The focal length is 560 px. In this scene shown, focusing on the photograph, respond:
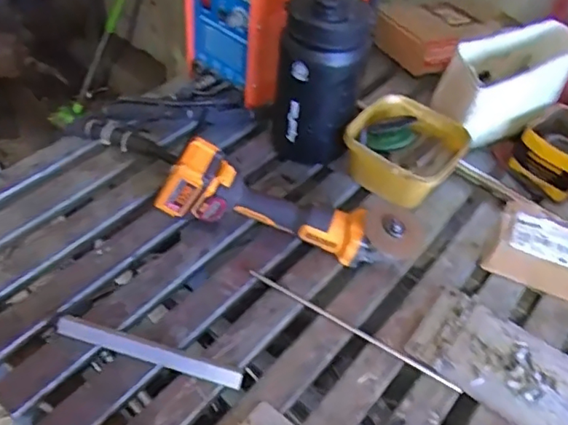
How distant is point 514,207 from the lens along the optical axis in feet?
2.694

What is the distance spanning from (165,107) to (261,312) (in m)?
0.401

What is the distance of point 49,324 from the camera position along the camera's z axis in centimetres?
72.6

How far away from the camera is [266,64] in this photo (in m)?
0.978

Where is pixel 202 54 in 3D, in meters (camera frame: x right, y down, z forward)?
(-0.143, -0.275, 0.984)

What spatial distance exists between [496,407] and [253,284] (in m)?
0.347

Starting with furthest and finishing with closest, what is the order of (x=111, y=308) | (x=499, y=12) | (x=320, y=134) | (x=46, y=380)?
(x=499, y=12)
(x=320, y=134)
(x=111, y=308)
(x=46, y=380)

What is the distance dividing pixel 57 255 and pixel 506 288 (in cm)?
64.1

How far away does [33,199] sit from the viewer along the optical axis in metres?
0.866

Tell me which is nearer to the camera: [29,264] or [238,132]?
[29,264]

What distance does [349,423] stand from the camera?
0.672m

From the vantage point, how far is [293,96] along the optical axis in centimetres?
84.1

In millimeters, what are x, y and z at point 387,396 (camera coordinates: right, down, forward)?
(139, 247, 756)

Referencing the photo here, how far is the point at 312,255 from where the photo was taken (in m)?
0.829

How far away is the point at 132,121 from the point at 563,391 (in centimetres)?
76.6

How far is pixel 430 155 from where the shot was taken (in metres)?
0.884

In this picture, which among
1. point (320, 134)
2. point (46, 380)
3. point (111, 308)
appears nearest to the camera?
point (46, 380)

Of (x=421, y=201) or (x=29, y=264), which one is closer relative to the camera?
(x=29, y=264)

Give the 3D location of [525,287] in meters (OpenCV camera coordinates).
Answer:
(0.353, 0.110, 0.826)

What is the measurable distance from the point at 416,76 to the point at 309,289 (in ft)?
1.769

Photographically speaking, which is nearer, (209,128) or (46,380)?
(46,380)

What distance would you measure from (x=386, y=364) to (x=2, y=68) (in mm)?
1185

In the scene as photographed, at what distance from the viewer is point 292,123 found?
0.878m
